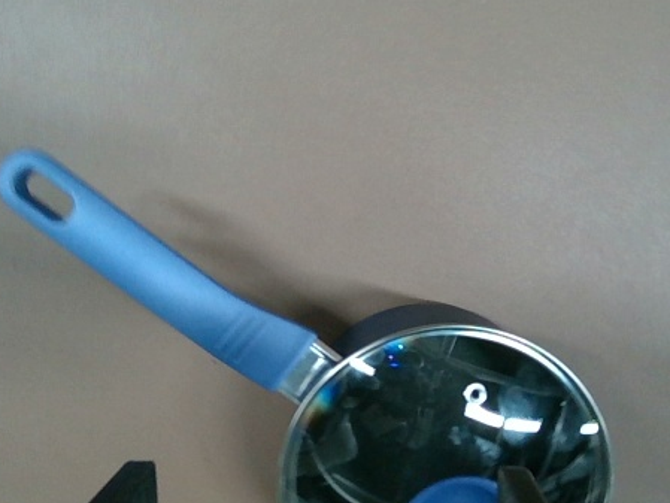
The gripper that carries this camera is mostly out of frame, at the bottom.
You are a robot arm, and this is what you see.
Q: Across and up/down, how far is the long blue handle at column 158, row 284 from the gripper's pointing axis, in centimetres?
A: It's 8.3 centimetres to the left and 5.2 centimetres up.
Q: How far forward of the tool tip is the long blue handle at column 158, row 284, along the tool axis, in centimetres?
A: Looks like 10.3 centimetres.
